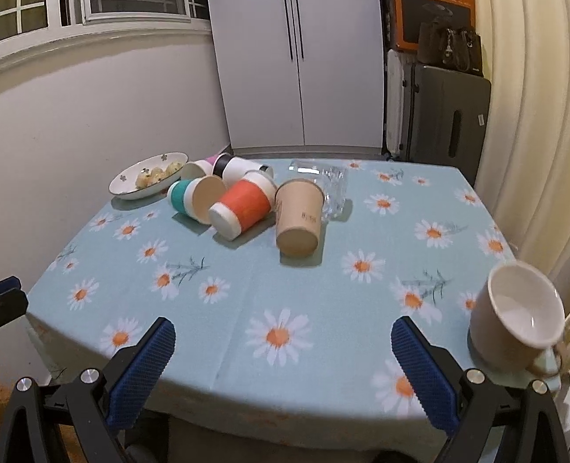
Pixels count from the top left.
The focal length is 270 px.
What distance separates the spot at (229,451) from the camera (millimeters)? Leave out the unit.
452
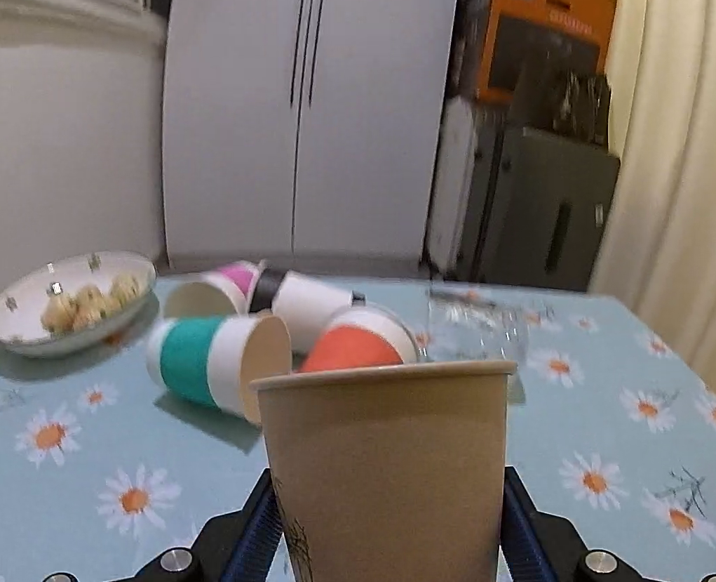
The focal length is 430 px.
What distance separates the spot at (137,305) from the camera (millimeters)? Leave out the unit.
384
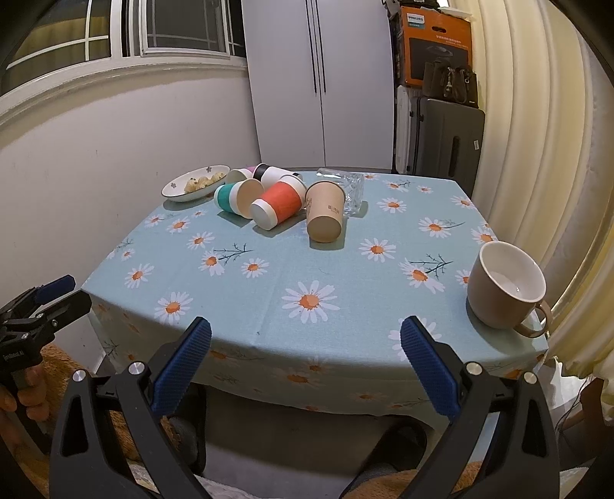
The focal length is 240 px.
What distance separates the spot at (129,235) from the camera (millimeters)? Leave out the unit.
458
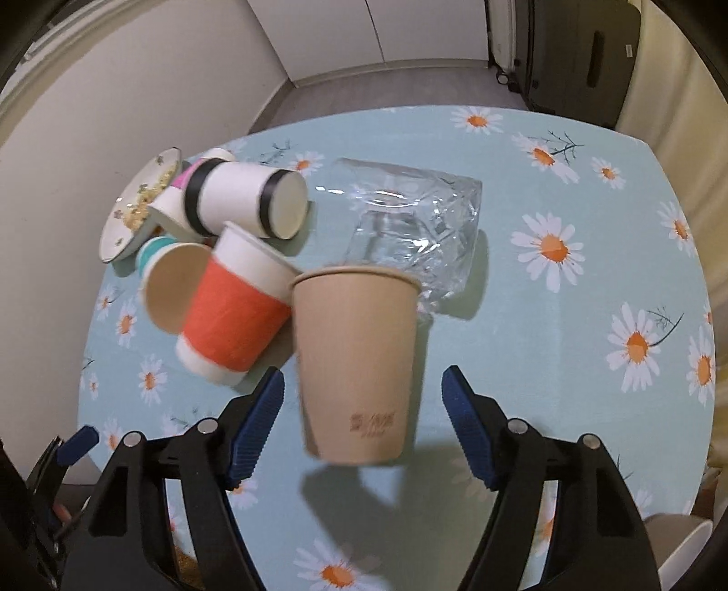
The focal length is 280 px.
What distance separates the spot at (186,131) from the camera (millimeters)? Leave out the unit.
670
